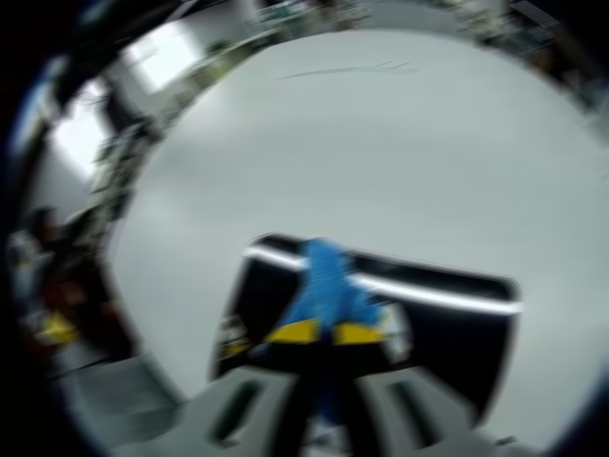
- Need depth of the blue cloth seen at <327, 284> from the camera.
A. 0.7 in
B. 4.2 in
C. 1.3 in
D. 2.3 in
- B
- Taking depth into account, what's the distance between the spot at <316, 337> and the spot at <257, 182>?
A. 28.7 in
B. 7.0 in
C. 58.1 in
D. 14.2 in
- B
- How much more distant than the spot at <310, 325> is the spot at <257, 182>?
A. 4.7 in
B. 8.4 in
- A
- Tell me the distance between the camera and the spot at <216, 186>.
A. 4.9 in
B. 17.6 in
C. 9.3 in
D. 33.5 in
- C
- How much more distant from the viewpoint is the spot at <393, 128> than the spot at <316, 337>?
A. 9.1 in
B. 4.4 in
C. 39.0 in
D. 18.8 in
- B
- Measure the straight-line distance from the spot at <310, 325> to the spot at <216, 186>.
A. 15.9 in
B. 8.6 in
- B
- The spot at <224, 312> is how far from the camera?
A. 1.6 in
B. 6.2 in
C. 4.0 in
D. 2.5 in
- B
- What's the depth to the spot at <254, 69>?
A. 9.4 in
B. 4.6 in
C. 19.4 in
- C
